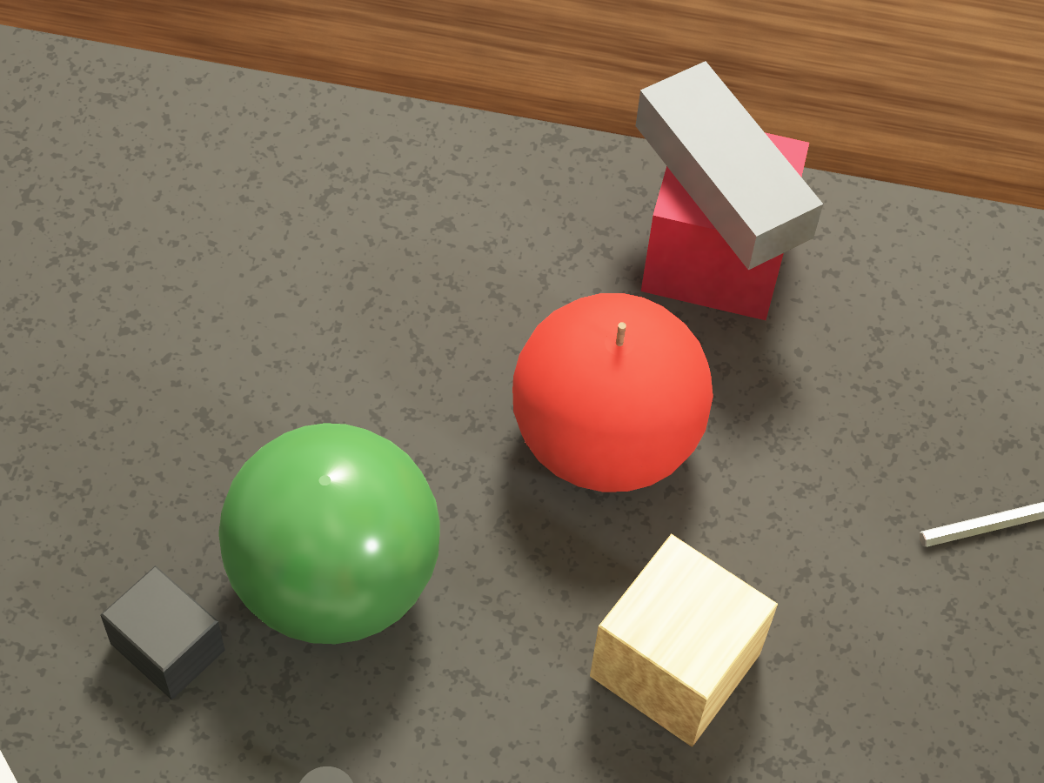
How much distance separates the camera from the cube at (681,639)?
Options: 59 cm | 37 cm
59 cm
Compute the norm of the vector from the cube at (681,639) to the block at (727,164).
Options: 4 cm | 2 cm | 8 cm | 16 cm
16 cm
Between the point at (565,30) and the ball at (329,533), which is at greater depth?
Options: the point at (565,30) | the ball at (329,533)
the point at (565,30)
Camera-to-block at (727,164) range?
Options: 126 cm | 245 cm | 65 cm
65 cm
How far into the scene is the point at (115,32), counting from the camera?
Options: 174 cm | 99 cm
99 cm
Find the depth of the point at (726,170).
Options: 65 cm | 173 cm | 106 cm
65 cm
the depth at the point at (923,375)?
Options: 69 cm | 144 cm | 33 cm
69 cm
